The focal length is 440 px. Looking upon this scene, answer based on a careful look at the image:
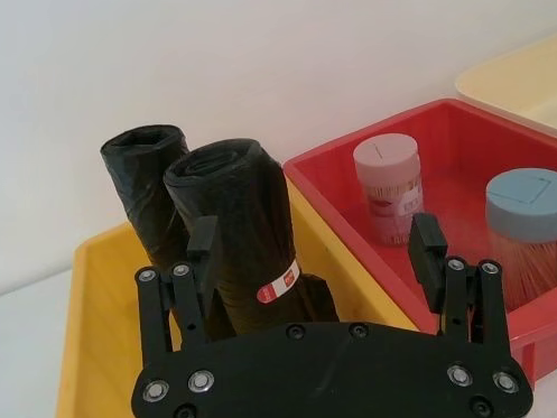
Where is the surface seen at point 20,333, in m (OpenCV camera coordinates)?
(-0.232, 0.112, 0.418)

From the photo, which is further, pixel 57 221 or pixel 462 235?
pixel 57 221

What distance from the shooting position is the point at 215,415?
0.327ft

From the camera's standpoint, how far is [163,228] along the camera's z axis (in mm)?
270

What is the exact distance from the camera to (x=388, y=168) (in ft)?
1.049

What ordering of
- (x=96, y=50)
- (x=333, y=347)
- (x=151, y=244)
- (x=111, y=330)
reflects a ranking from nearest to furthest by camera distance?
(x=333, y=347), (x=151, y=244), (x=111, y=330), (x=96, y=50)

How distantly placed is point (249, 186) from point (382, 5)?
1.152ft

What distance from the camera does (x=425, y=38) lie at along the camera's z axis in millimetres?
486

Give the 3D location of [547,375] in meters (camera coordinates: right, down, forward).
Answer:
(0.155, 0.097, 0.249)

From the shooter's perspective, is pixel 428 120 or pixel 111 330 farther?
pixel 428 120

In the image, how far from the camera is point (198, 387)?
0.349ft

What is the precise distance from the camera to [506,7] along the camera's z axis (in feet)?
1.643

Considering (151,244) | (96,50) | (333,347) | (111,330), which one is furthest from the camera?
(96,50)

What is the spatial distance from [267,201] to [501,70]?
1.230ft

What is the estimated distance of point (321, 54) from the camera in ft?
1.490

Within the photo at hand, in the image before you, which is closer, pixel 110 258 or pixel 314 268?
pixel 314 268

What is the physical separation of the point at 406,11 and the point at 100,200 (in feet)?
1.244

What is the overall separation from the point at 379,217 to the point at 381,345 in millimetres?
248

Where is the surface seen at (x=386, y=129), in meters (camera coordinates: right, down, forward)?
(0.101, -0.074, 0.404)

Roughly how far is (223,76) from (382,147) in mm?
185

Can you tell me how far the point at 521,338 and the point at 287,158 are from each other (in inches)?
12.99

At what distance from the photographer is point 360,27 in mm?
455

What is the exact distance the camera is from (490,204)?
257mm
